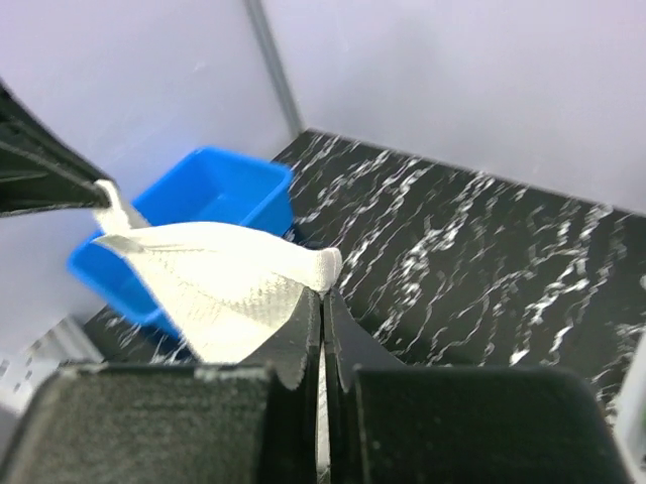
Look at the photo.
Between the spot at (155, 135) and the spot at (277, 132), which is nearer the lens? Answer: The spot at (155, 135).
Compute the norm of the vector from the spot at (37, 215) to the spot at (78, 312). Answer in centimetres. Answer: About 23.5 centimeters.
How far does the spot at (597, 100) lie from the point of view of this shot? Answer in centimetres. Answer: About 58.5 centimeters.
